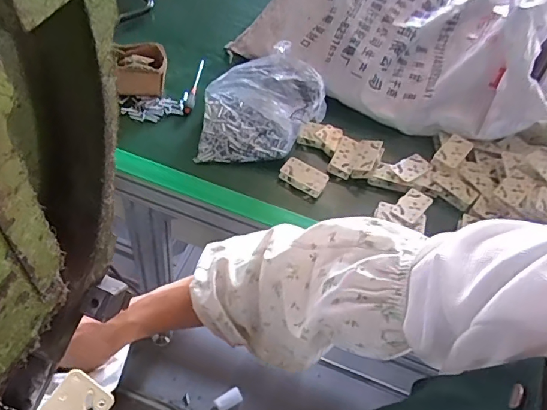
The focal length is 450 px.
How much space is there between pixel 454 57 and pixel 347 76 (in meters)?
0.228

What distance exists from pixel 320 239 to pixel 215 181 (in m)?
0.441

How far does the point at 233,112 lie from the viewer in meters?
0.841

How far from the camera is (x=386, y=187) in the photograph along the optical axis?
0.838 m

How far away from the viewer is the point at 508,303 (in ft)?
0.765

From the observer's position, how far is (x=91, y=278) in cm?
23.6

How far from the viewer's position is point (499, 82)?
936 mm

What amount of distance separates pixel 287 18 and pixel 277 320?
2.631 feet

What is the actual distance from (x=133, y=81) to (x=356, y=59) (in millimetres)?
441

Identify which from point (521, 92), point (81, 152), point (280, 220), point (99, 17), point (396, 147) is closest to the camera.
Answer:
point (99, 17)

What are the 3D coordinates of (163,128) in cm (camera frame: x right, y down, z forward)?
(-21.4, -14.6, 85.0)

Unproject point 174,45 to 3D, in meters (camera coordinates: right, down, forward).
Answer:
(-0.236, -0.375, 1.043)

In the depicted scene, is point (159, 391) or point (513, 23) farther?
point (159, 391)

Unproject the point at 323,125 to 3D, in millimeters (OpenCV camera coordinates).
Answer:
(89, -148, 864)

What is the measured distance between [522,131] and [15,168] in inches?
38.64

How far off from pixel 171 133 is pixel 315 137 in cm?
27.3

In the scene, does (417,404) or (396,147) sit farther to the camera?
(396,147)

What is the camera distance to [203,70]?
0.971m

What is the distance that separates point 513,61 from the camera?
90.1 cm

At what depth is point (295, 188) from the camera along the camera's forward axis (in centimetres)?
80.0

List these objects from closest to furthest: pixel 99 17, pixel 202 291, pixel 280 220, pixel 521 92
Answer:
pixel 99 17 < pixel 202 291 < pixel 280 220 < pixel 521 92

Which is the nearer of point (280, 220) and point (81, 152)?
point (81, 152)

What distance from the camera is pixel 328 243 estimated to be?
1.229 ft
